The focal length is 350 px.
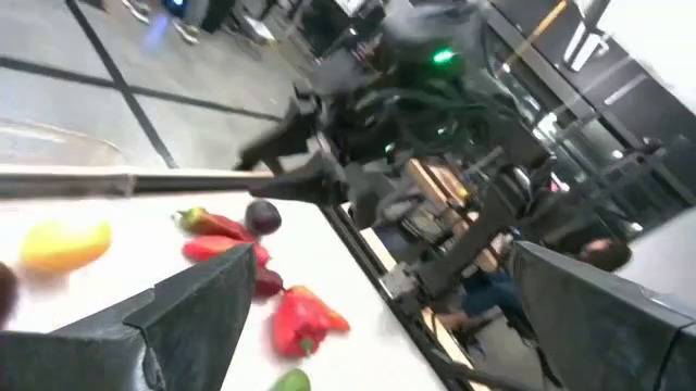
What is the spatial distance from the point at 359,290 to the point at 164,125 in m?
1.94

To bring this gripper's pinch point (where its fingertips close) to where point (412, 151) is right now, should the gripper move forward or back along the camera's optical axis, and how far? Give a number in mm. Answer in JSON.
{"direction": "forward", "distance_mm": 226}

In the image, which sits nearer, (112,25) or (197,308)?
(197,308)

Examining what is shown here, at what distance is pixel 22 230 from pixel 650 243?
5.99 m

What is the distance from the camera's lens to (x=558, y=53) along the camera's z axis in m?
4.49

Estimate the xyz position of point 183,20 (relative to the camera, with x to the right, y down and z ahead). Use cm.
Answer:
(-159.6, -170.3, 331.4)

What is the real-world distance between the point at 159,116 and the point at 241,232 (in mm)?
2012

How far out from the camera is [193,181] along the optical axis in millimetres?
562

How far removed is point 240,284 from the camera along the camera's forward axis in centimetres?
9.4

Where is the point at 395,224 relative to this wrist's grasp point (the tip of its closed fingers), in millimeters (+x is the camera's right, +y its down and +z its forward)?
(381, 204, 3036)

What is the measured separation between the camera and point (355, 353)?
0.60 m

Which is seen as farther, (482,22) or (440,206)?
(440,206)

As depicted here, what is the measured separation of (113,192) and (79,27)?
7.878ft

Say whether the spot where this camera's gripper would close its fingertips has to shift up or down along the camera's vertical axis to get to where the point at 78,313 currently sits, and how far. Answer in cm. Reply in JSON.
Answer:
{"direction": "down", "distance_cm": 9.3}

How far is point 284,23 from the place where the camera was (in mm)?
5266

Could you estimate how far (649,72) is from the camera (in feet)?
13.78

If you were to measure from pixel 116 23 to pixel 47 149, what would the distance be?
282.8 cm

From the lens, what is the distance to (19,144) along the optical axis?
322 mm

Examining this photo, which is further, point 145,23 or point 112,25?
point 145,23

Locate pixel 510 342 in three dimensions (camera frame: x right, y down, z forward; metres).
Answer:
(1.763, 1.590, 3.873)

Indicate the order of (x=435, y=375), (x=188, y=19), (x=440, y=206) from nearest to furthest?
(x=435, y=375) < (x=440, y=206) < (x=188, y=19)

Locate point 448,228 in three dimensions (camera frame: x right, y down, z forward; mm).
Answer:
(618, 187, 2240)

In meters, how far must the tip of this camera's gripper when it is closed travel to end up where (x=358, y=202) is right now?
0.17

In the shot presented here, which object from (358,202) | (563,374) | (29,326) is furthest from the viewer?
(29,326)

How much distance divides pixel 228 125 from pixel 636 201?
16.645 ft

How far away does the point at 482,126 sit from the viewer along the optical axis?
0.35m

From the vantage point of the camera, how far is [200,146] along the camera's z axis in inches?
90.67
